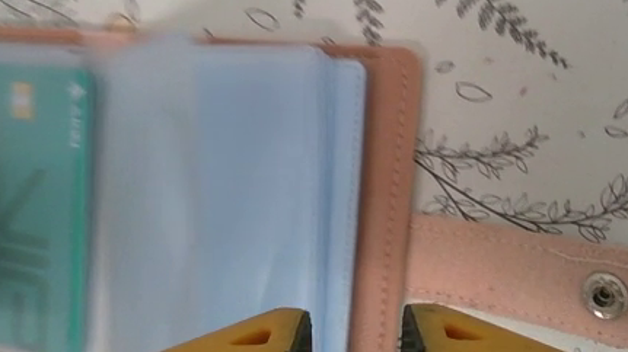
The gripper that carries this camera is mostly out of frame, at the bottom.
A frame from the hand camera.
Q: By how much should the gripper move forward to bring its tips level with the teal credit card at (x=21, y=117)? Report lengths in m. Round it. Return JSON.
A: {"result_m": 0.09}
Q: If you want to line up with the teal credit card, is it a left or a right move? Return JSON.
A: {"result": "left"}
